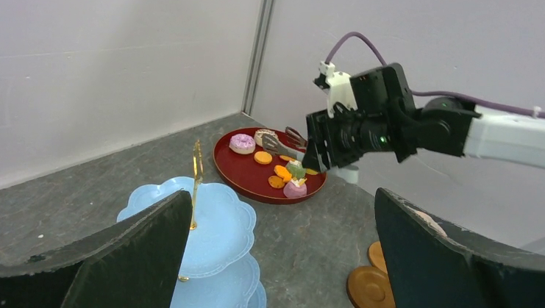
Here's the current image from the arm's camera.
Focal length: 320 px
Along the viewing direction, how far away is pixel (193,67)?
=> It's 84.3 centimetres away.
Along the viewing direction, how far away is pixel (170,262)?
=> It's 12.1 centimetres away.
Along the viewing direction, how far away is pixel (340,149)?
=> It's 50.1 centimetres away.
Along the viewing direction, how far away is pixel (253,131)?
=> It's 93.0 centimetres away.
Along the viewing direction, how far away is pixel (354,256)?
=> It's 65.4 centimetres away.
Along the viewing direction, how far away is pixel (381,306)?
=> It's 56.1 centimetres away.
